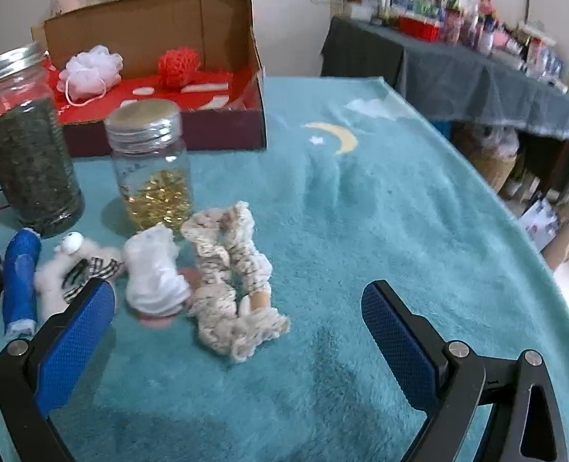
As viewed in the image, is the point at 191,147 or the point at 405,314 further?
the point at 191,147

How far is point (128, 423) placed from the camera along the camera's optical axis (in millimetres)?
100

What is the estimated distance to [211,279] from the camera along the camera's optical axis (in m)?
0.140

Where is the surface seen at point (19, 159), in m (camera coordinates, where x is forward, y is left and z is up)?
(0.127, 0.153, 0.038)

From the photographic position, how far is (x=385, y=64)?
27.79 inches

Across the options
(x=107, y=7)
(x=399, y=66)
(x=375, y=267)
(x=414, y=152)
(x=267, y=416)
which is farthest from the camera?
(x=399, y=66)

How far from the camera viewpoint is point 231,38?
1.290 ft

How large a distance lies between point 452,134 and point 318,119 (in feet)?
3.660

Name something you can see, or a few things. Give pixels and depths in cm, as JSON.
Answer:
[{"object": "cream knit scrunchie", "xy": [234, 276], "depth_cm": 14.6}, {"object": "table", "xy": [389, 226], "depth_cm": 20.0}]

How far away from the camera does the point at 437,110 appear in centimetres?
73.0

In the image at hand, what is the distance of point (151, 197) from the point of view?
155 mm

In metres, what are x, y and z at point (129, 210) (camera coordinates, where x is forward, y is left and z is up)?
(0.165, 0.090, 0.011)

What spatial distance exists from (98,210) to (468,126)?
1.314 meters

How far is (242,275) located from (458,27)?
48.73 inches

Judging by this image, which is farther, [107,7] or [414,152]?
[107,7]

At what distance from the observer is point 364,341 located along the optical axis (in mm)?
141

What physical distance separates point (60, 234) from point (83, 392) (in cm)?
11.8

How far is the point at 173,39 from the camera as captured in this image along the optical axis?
38.0 centimetres
